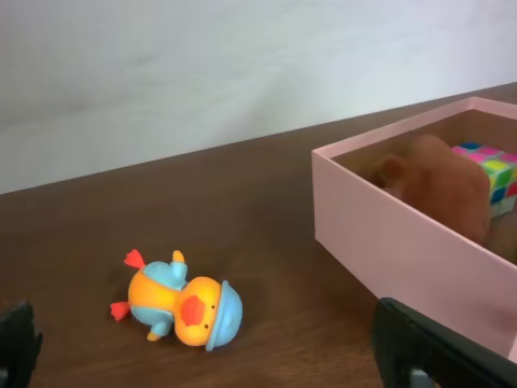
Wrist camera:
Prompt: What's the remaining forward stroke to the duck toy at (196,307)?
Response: Approximately 0.126 m.

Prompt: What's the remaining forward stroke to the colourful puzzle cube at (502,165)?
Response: Approximately 0.218 m.

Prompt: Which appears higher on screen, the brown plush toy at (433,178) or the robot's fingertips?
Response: The brown plush toy at (433,178).

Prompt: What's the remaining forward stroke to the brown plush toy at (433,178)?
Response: Approximately 0.187 m.

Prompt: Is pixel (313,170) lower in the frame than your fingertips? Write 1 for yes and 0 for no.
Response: 0.

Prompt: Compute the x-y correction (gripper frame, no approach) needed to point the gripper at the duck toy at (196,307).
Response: 0.008 m left; 0.117 m down.

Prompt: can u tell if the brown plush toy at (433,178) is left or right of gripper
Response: Right.

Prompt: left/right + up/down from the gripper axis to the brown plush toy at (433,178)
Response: 0.182 m right; 0.039 m down.

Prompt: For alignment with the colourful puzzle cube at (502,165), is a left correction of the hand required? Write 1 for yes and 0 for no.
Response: 0

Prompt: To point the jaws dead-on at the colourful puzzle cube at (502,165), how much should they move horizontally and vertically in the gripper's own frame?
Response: 0.262 m right; 0.040 m down.

